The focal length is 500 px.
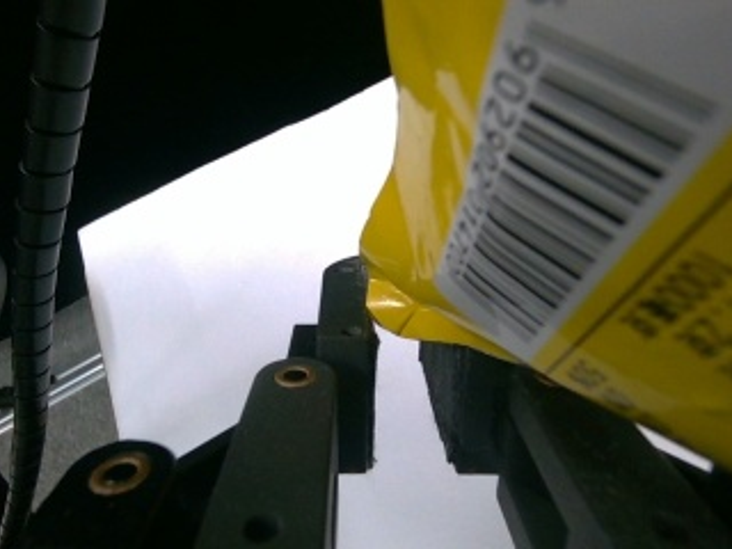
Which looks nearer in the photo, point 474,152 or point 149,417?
point 474,152

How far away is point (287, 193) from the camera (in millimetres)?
337

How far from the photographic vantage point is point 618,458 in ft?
0.192

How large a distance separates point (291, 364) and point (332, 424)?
15 millimetres

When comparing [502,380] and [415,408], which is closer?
[502,380]

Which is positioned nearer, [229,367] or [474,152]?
[474,152]

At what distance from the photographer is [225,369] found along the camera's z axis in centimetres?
24.7

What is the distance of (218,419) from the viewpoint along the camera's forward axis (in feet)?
0.749

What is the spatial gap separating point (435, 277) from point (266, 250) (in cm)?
24.8

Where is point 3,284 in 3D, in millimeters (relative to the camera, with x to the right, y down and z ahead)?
(-183, 5, 245)

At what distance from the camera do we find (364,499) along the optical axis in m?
0.189

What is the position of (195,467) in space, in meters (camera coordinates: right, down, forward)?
(-0.021, 0.024, 0.062)

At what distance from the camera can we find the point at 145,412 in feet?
0.786

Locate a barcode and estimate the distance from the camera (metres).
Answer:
(570, 161), 0.040 metres

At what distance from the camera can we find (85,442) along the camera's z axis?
1089 mm

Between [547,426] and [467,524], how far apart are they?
0.132 meters

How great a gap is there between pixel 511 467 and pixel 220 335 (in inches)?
8.38

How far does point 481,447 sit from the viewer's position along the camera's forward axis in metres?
0.082
